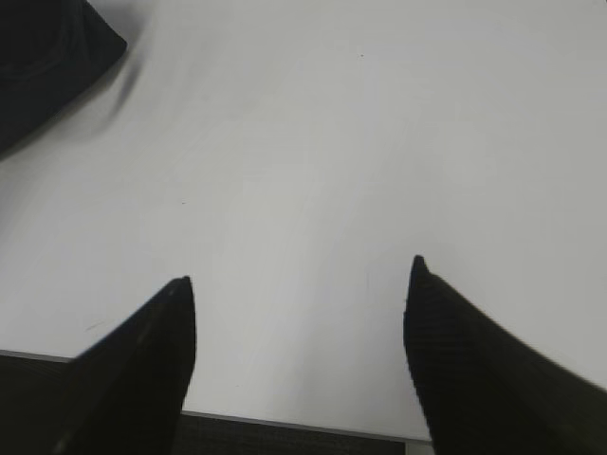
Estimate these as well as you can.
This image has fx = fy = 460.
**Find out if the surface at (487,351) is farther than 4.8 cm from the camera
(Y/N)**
Y

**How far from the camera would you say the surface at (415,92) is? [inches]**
19.5 in

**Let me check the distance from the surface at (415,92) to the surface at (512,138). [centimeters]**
10.9 cm

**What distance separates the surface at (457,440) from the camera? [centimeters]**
9.0 cm

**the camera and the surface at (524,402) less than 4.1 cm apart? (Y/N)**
N

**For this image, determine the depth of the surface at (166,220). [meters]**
0.413 m

